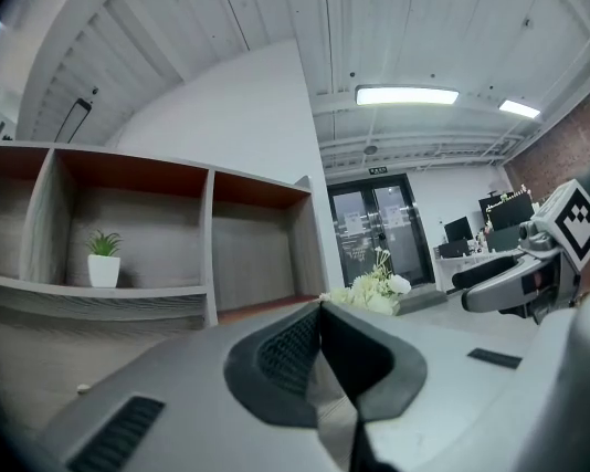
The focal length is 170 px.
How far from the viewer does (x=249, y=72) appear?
0.835 metres

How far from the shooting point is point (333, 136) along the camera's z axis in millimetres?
2083

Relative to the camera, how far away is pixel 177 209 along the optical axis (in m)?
0.342

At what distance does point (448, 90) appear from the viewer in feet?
2.765

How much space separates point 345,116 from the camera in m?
1.731

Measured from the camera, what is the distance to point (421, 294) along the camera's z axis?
2404 millimetres

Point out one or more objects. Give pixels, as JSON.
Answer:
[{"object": "flowers", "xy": [375, 287]}]

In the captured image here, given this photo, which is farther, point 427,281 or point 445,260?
point 427,281

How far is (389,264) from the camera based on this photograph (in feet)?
8.973

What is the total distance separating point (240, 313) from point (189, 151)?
0.849 meters

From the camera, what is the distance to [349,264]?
291.2 centimetres

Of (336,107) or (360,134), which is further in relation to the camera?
(360,134)

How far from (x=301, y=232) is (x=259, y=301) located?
0.210 metres

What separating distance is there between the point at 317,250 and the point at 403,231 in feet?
10.101

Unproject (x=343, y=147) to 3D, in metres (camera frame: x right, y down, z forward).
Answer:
(0.675, -1.275, 2.135)

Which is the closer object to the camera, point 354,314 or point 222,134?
point 354,314

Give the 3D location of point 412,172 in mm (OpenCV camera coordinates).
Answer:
(2424, -1291, 2802)

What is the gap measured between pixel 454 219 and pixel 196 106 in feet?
13.620
